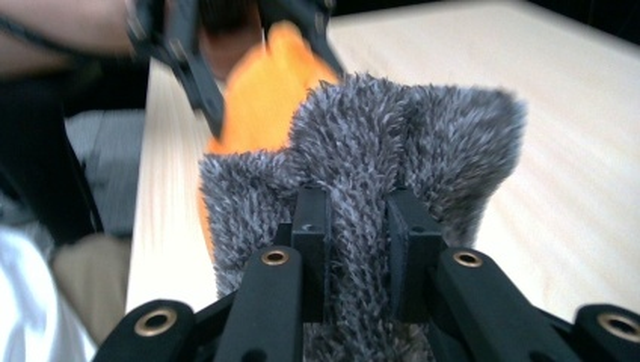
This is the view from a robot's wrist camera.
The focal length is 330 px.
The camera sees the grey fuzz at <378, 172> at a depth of 8.9cm.
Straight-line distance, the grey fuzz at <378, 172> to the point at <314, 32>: 12.2cm.
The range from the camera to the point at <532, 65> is 40.3cm.
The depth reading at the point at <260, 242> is 9.5cm.
